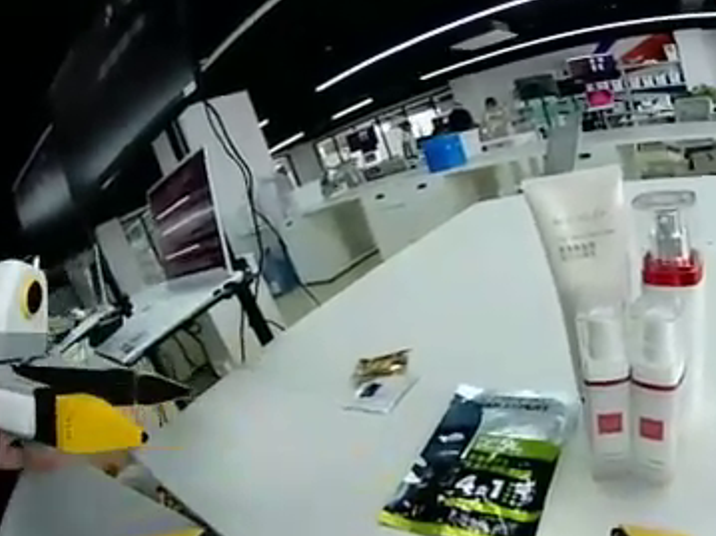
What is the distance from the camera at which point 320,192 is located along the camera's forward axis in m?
3.989

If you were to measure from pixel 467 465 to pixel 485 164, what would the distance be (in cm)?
257.6

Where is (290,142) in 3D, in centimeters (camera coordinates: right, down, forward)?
(-95.8, -176.5, 563.6)

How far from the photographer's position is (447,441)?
31.0 cm

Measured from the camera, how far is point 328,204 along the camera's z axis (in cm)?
353.9

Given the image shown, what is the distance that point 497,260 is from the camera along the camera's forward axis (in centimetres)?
70.5

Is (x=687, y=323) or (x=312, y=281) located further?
(x=312, y=281)

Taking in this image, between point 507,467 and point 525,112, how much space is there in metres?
5.438

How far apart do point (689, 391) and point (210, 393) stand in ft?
2.071

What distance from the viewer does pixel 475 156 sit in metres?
3.031

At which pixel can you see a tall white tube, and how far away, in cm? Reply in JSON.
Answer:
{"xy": [579, 248], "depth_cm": 22.2}

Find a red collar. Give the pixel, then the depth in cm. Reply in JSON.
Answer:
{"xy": [673, 271], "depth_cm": 18.4}

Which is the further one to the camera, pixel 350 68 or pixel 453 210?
pixel 350 68

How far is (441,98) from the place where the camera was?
5.458m

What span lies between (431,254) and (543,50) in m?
5.353

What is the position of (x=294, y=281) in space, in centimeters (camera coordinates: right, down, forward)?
(-63.3, 12.7, 414.8)

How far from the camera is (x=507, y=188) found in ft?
9.816

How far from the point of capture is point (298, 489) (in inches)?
12.90

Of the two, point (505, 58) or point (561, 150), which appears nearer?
point (561, 150)
